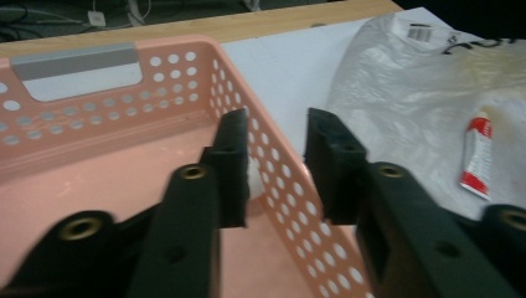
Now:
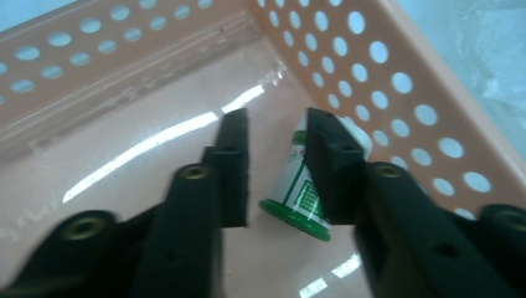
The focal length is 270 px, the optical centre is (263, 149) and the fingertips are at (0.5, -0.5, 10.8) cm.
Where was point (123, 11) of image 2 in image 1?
[129, 98]
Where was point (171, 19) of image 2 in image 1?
[156, 107]
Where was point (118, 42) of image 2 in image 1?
[120, 115]
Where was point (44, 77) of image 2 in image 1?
[50, 131]
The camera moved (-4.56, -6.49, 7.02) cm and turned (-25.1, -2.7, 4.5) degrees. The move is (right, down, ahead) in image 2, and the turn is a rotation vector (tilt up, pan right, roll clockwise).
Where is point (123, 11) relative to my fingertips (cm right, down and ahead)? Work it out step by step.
In image 1: (129, 98)
Lens distortion: small
With the camera's turn undone = (129, 98) rotated by (25.1, 2.7, -4.5) degrees = (111, -29)
Disparity in y = -29 - 11 = -40 px
Pixels from centre = -29 - 149 = -178 px
Depth = (focal length * move down - pixels from centre * move ahead) / disparity = (270 * (-6.49) - (-178) * 7.02) / (-40) = (-1752.3 - (-1249.56)) / (-40) = -502.74 / (-40) = 12.6 cm
Right of the camera = (x - centre x) * depth / focal length = (123 - 263) * 12.6 / 270 = -6.5 cm
Down from the camera = (y - centre y) * depth / focal length = (11 - 149) * 12.6 / 270 = -6.4 cm
Offset = (right, down, depth) - fingertips = (-6.5, -6.4, 12.6) - (0.5, -0.5, 10.8) = (-7.0, -5.9, 1.8) cm
Would the fingertips close on that exact spot? no
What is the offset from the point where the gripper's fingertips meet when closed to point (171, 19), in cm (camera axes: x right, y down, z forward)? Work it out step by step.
In image 1: (156, 107)
Lens distortion: small
With the camera's turn undone = (156, 107) rotated by (25.1, 2.7, -4.5) degrees = (144, -20)
Disparity in y = -20 - 19 = -39 px
Pixels from centre = -20 - 149 = -169 px
Depth = (focal length * move down - pixels from centre * move ahead) / disparity = (270 * (-6.49) - (-169) * 7.02) / (-39) = (-1752.3 - (-1186.38)) / (-39) = -565.92 / (-39) = 14.5 cm
Right of the camera = (x - centre x) * depth / focal length = (171 - 263) * 14.5 / 270 = -4.9 cm
Down from the camera = (y - centre y) * depth / focal length = (19 - 149) * 14.5 / 270 = -7.0 cm
Offset = (right, down, depth) - fingertips = (-4.9, -7.0, 14.5) - (0.5, -0.5, 10.8) = (-5.4, -6.5, 3.7) cm
Would the fingertips close on that exact spot? no
